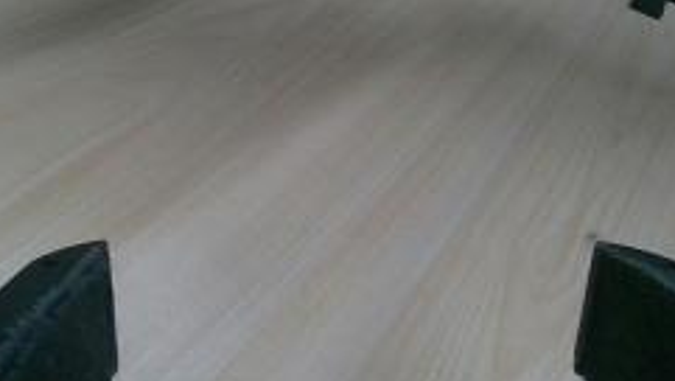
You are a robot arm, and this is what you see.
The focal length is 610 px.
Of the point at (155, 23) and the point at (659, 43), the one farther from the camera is the point at (659, 43).
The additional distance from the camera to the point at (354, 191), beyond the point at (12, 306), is 16 cm.
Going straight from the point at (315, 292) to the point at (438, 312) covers 4 cm.
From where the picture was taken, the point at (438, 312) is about 20 cm away.
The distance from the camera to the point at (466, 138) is 27 cm.
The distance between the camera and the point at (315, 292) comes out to 19 cm.
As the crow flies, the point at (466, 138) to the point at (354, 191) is 7 cm.
